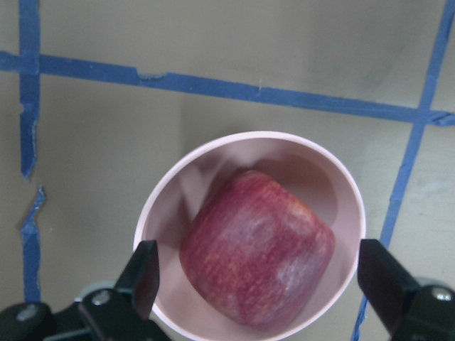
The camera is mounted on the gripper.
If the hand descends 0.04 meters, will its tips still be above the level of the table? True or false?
True
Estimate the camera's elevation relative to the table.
0.198 meters
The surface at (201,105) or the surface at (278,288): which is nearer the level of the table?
The surface at (201,105)
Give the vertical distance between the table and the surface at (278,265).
0.060 meters
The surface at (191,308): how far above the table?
0.042 meters
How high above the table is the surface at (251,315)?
0.061 meters
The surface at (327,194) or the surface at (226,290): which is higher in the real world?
The surface at (226,290)
